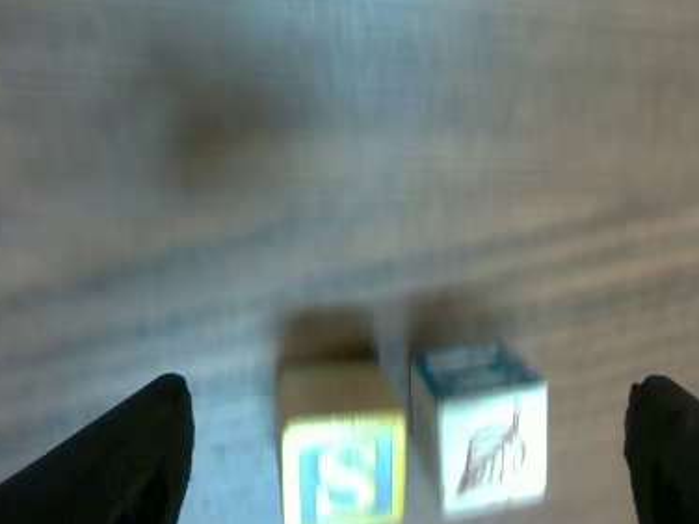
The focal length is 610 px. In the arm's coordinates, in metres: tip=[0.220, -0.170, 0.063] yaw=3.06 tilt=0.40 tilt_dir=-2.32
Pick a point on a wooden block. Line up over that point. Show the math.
Wooden block: pixel (342, 428)
Spot straight below the gripper: (333, 283)
Offset right in the picture ≈ -0.002 m
Offset up in the picture ≈ -0.025 m
Picture right, in the arm's axes = (cos(yaw), sin(yaw)) = (cos(3.06), sin(3.06)) = (-0.997, 0.082)
Picture up, in the arm's axes = (-sin(yaw), cos(yaw)) = (-0.082, -0.997)
Move = offset right · picture right + offset up · picture up = -0.002 · (-0.997, 0.082) + (-0.025) · (-0.082, -0.997) = (0.004, 0.025) m
Target = tip + move = (0.220, -0.170) + (0.004, 0.025) = (0.224, -0.145) m
Length of the move = √(0.004² + 0.025²) = 0.025 m
Lined up to begin with (within 0.02 m)? 0.025 ≥ 0.02, so no
